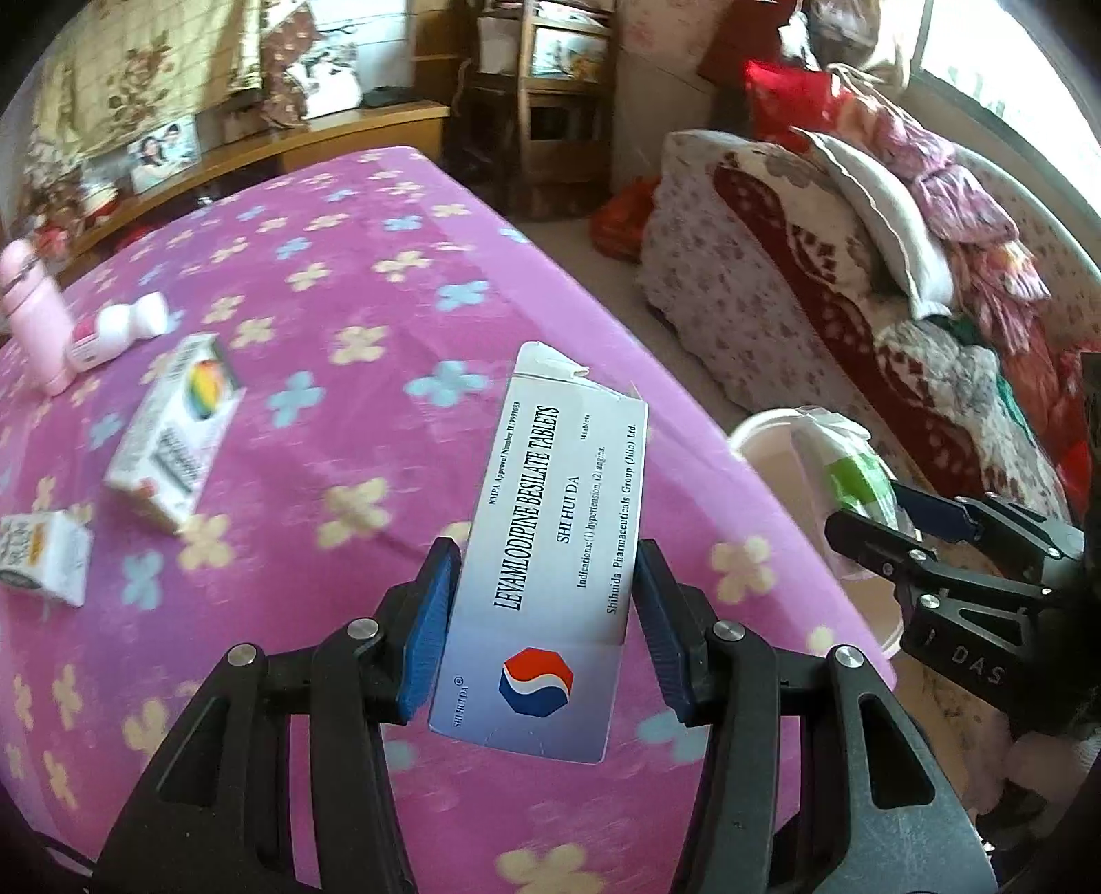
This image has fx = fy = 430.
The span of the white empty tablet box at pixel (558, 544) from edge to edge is 4.4 centimetres.
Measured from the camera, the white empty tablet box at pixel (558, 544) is 10.9 centimetres away.
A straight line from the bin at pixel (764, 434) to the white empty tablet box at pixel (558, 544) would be 34.7 centimetres long.
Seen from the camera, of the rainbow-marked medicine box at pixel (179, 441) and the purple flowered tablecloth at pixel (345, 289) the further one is the purple flowered tablecloth.
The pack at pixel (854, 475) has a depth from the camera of 14.5 centimetres.
